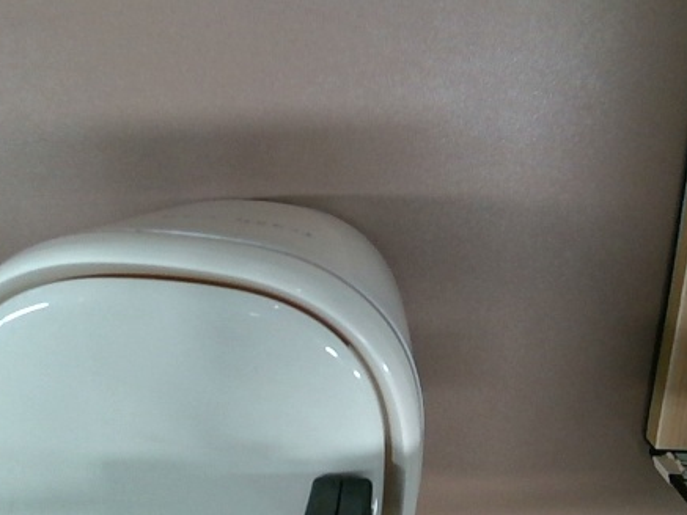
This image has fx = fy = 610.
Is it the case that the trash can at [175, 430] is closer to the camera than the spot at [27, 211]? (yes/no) yes
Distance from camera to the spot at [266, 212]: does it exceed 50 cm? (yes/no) no
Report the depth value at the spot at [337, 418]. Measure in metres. 0.149 m
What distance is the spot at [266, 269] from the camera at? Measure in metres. 0.149 m
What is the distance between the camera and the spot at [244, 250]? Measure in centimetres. 15.3 cm
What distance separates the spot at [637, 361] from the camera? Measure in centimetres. 28.0 cm
